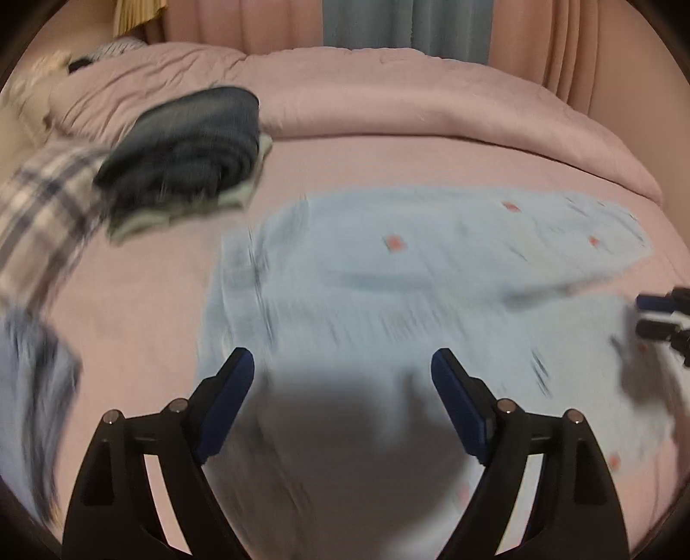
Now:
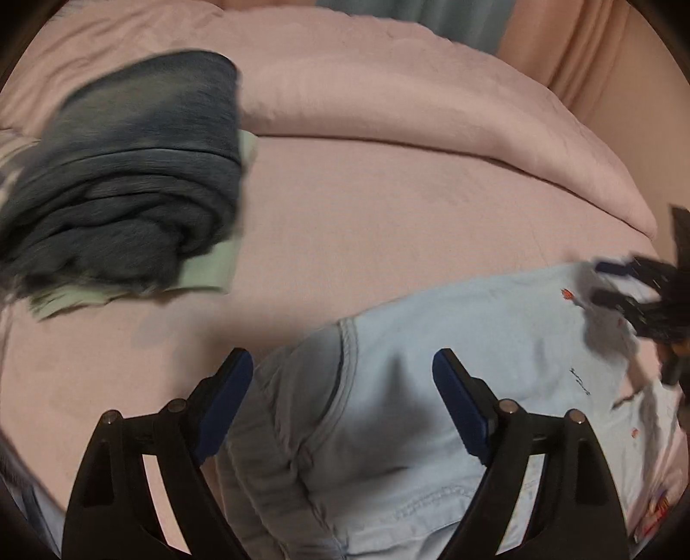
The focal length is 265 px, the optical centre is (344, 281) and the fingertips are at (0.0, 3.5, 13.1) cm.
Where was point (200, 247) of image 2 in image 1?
[231, 183]
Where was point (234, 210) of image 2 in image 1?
[252, 166]
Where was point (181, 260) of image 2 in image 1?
[219, 190]
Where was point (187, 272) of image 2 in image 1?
[222, 195]
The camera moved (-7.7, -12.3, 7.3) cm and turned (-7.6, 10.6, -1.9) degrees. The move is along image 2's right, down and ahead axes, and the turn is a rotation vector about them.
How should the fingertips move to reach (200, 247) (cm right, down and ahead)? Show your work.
Same point in image 1: (231, 183)
Lens distortion: too large to triangulate
Depth: about 13.6 cm
Right of the camera: about -8.3 cm
Down from the camera: about -2.0 cm
Offset = (right, down, depth) - fingertips = (-8.3, -2.0, 13.6) - (0.0, 3.5, 13.1) = (-8.3, -5.5, 0.5) cm
Would the fingertips close on that exact spot? no
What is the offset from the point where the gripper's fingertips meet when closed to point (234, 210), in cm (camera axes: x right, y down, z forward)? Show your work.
Same point in image 1: (252, 166)
Lens distortion: too large to triangulate
Depth: about 13.8 cm
Right of the camera: about -6.3 cm
Down from the camera: about -4.1 cm
Offset = (right, down, depth) - fingertips = (-6.3, -4.1, 13.8) - (0.0, 3.5, 13.1) = (-6.3, -7.6, 0.7) cm
Would the fingertips close on that exact spot? no
